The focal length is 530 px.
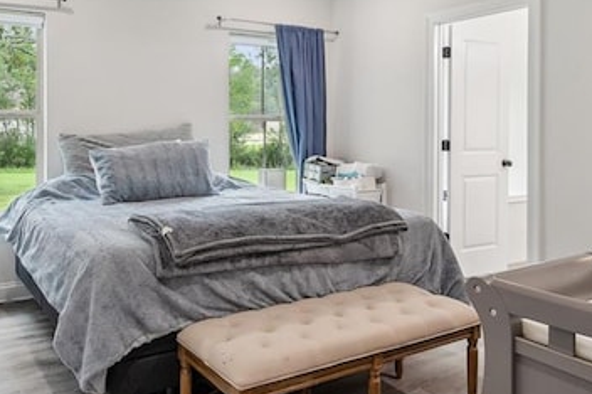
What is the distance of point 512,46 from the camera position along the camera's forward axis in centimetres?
491

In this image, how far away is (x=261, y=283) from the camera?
7.38 ft

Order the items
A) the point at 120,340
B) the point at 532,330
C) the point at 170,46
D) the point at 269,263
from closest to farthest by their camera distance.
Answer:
the point at 532,330, the point at 120,340, the point at 269,263, the point at 170,46

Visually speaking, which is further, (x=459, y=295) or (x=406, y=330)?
(x=459, y=295)

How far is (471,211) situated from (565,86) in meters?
1.37

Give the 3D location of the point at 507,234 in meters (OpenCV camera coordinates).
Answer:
(1.80, 0.31, 5.07)

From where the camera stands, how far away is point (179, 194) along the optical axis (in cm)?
344

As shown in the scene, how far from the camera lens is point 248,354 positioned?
1774 millimetres

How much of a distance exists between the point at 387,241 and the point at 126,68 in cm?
246

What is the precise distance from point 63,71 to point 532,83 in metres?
3.26

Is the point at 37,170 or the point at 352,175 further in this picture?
the point at 352,175

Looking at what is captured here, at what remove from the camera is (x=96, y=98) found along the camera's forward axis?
12.4 feet

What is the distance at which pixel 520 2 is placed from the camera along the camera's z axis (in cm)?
382

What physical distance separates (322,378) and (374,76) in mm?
3534

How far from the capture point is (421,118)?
4.59 metres

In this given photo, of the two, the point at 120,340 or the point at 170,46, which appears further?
the point at 170,46

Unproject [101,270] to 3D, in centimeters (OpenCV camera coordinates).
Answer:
(-73, 28, 193)

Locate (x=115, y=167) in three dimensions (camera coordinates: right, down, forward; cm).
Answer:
(-115, -19, 323)

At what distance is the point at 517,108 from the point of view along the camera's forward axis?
17.5 ft

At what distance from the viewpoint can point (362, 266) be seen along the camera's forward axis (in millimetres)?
2596

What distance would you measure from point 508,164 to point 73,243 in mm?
3910

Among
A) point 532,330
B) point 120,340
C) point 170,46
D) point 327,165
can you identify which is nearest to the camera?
point 532,330

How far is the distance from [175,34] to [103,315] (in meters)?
2.89
